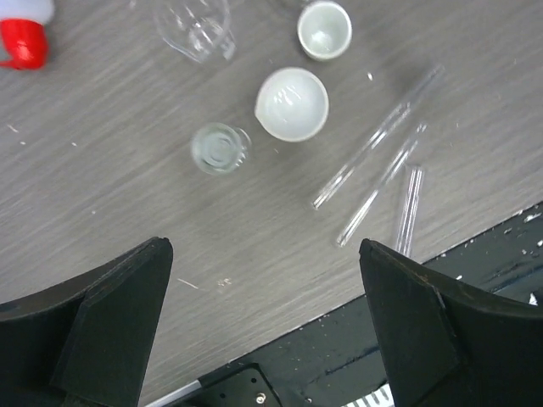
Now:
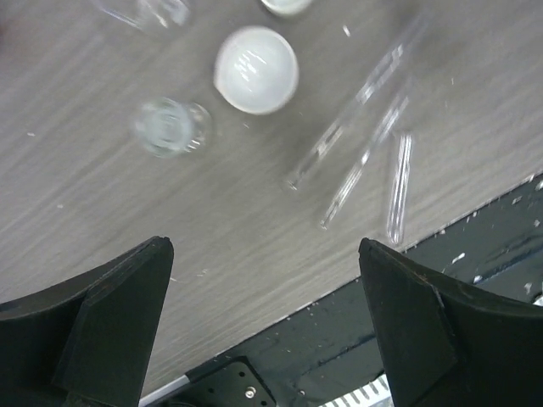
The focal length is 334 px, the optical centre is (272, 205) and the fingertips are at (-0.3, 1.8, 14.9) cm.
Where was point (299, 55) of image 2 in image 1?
[330, 94]
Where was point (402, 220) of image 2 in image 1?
[410, 242]
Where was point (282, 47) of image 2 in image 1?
[316, 86]
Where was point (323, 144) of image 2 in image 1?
[344, 171]
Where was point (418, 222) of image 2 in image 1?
[423, 246]
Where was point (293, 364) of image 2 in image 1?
[302, 372]
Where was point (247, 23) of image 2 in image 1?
[285, 63]
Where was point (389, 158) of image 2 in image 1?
[400, 187]
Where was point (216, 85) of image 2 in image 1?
[256, 113]
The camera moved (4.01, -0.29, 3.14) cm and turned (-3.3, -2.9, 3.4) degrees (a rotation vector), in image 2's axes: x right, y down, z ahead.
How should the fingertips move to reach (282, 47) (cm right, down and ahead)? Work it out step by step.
Same point in image 1: (316, 86)
Lens distortion: small
With the camera's turn undone = (316, 86) rotated by (3.3, 2.9, -3.4) degrees = (327, 60)
Disparity in x = 327 - 282 = 45 px
Pixels from centre = 327 - 272 = 55 px
Depth = (focal length * move right - pixels from centre * move ahead) / disparity = (334 * 4.01 - 55 * 3.14) / 45 = (1339.34 - 172.7) / 45 = 1166.64 / 45 = 25.9 cm
Right of the camera = (x - centre x) * depth / focal length = (282 - 272) * 25.9 / 334 = 0.8 cm
Down from the camera = (y - centre y) * depth / focal length = (47 - 205) * 25.9 / 334 = -12.3 cm
From the fingertips = (right, down, depth) - fingertips = (0.8, -12.3, 25.9) - (-0.3, 1.8, 14.9) = (1.1, -14.1, 11.0) cm
Between the fingers? no
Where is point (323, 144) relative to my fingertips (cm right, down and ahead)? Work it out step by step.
Same point in image 1: (344, 171)
Lens distortion: small
With the camera's turn undone = (344, 171) rotated by (3.3, 2.9, -3.4) degrees = (360, 146)
Disparity in x = 360 - 323 = 37 px
Pixels from centre = 360 - 272 = 88 px
Depth = (focal length * move right - pixels from centre * move ahead) / disparity = (334 * 4.01 - 88 * 3.14) / 37 = (1339.34 - 276.32) / 37 = 1063.02 / 37 = 28.7 cm
Right of the camera = (x - centre x) * depth / focal length = (323 - 272) * 28.7 / 334 = 4.4 cm
Down from the camera = (y - centre y) * depth / focal length = (144 - 205) * 28.7 / 334 = -5.2 cm
From the fingertips = (right, down, depth) - fingertips = (4.4, -5.2, 28.7) - (-0.3, 1.8, 14.9) = (4.7, -7.0, 13.8) cm
Between the fingers? no
